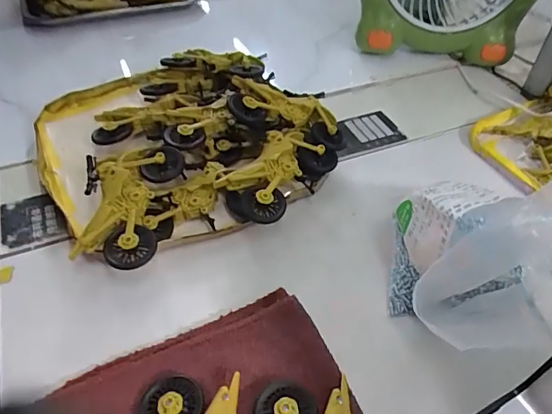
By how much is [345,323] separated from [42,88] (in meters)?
0.751

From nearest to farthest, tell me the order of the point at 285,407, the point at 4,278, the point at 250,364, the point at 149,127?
the point at 285,407 → the point at 250,364 → the point at 4,278 → the point at 149,127

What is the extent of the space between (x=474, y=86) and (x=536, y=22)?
0.199 m

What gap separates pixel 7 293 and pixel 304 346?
22.5 centimetres

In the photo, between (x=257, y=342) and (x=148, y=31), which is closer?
(x=257, y=342)

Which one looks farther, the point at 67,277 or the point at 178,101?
the point at 178,101

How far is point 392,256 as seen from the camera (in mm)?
342

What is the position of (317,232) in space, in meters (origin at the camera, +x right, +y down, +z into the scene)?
(0.036, 0.022, 0.379)

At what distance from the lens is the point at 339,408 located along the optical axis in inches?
10.07

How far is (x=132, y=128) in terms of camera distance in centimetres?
43.0

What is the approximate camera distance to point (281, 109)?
1.336ft

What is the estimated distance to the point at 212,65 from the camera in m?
0.462

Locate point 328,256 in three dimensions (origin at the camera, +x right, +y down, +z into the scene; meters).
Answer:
(0.044, 0.041, 0.359)

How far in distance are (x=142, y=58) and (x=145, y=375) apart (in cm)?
58.1

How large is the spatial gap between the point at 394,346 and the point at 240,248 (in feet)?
0.476

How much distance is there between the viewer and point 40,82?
804 millimetres

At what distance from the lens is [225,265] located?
35.6 centimetres

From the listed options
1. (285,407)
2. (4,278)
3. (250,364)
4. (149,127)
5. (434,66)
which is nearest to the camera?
(285,407)

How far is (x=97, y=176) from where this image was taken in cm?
36.4

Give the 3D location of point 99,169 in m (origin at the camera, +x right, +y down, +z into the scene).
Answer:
(-0.145, -0.031, 0.363)

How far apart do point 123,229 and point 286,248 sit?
5.13 inches

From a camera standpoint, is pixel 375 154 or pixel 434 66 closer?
pixel 375 154

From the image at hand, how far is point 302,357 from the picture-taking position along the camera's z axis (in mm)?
292
